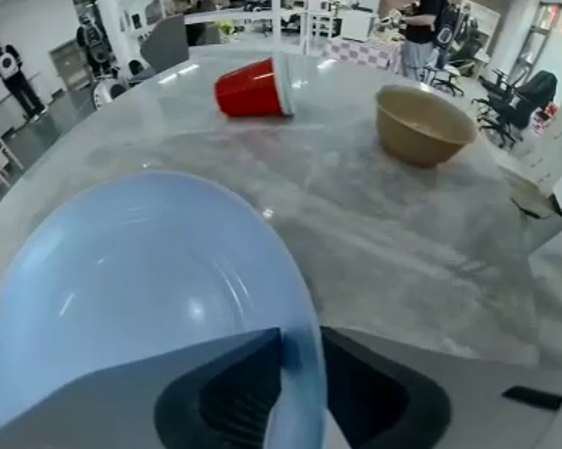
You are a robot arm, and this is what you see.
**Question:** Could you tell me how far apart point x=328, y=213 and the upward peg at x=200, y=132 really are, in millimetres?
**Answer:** This image doesn't seem to have an upward peg in it.

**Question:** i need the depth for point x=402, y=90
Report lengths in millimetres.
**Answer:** 204 mm.

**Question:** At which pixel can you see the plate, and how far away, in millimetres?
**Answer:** x=127, y=319, 134 mm

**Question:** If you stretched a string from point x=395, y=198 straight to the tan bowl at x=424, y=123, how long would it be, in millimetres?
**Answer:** 126 mm.

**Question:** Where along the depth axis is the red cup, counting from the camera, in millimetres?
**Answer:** 214 mm.

